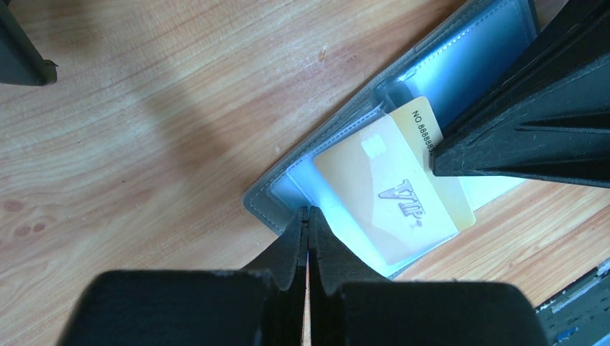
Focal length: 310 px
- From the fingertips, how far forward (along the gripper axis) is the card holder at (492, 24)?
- 55mm.
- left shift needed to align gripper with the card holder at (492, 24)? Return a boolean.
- False
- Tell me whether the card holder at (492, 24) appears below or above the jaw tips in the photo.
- Above.
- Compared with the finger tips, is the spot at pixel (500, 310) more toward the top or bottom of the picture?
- Bottom.
